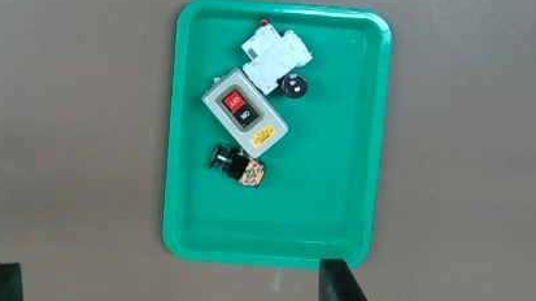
**To pick up the green tray at <304, 219>, how wide is it across (millimetres)? Roughly is fine. Reply in plain English.**
To fit around the green tray at <304, 219>, the fingers should spread 265 mm.

